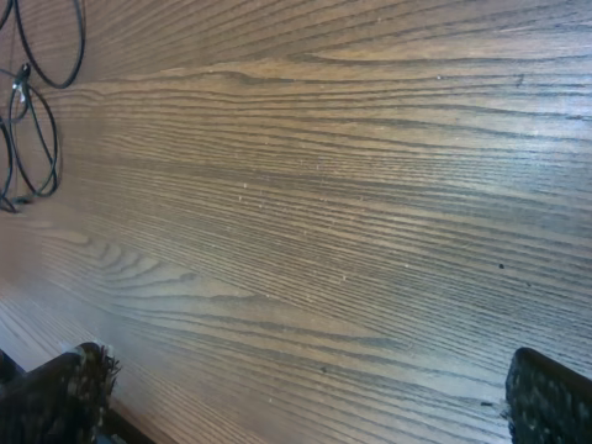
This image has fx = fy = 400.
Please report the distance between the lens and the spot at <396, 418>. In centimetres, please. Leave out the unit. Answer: 23.7
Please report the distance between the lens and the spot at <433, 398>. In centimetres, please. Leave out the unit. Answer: 22.0
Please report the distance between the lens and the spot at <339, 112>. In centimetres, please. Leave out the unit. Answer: 23.1
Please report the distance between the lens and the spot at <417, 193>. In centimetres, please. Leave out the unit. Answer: 20.9
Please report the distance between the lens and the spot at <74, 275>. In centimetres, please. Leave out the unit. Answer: 48.9
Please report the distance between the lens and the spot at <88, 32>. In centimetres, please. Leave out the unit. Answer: 39.1
